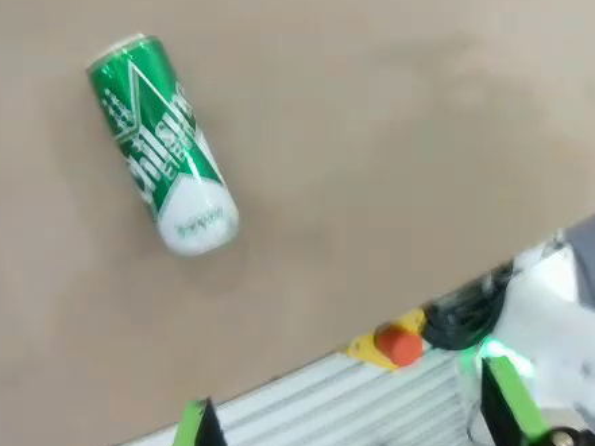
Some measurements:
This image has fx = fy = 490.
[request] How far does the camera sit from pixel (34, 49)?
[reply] 12 inches
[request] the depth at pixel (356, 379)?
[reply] 22 inches
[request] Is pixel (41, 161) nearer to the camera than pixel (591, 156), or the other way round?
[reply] pixel (41, 161)
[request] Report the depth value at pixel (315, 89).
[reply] 14 inches
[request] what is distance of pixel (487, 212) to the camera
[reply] 17 inches
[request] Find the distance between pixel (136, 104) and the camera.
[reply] 11 inches
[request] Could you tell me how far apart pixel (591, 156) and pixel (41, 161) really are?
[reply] 22 inches
